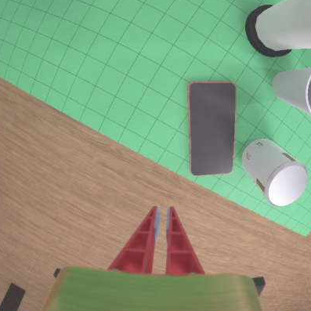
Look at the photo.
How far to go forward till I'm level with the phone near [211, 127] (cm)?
18.9cm.
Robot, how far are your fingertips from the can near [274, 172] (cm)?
16.9cm.
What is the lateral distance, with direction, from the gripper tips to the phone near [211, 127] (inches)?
Right: 2.6in.
